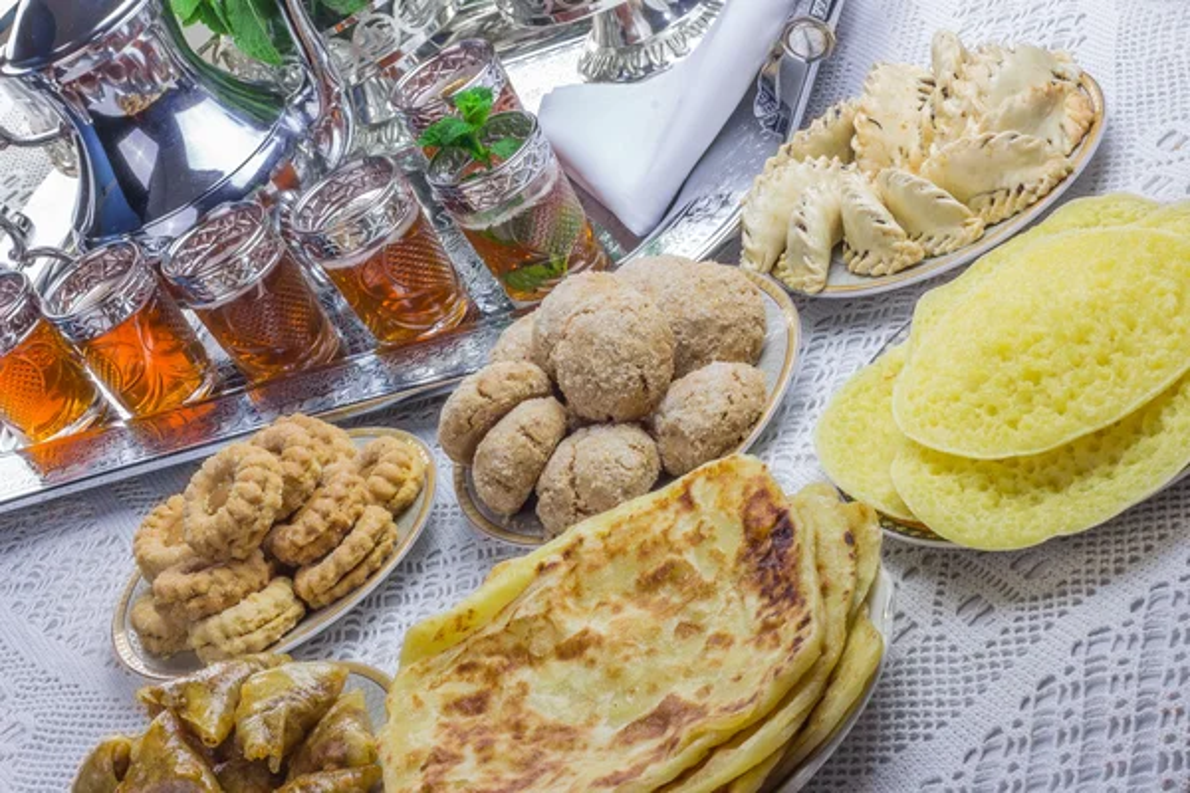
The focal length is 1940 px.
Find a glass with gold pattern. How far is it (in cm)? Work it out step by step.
Pixel: (379, 252)
Opposite edges: (326, 179), (441, 332)
Size in the image = √((441 - 326)² + (332 - 179)²) = 191 px
Actual size ≈ 9.6 cm
Depth = focal length × actual size / size in the image = 1940 × 9.6 / 191 = 97.5 cm
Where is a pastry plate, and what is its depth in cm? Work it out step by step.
Pixel: (776, 377)
Opposite edges: (478, 528), (800, 334)
Size in the image = √((800 - 478)² + (528 - 334)²) = 376 px
Actual size ≈ 16.7 cm
Depth = focal length × actual size / size in the image = 1940 × 16.7 / 376 = 86.2 cm
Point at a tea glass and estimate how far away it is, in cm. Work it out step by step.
Pixel: (518, 211)
Opposite edges: (461, 149), (564, 276)
Size in the image = √((564 - 461)² + (276 - 149)²) = 164 px
Actual size ≈ 8.0 cm
Depth = focal length × actual size / size in the image = 1940 × 8.0 / 164 = 94.6 cm
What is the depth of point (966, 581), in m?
0.75
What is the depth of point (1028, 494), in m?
0.74
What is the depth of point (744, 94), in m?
1.02
